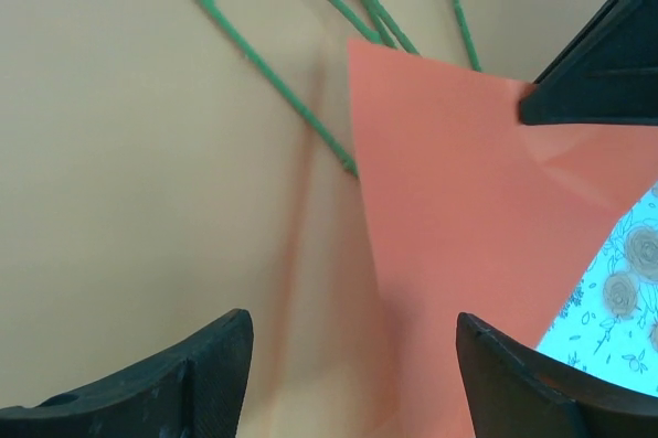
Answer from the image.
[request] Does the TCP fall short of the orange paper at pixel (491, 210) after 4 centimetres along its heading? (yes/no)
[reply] Yes
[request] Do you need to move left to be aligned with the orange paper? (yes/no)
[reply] No
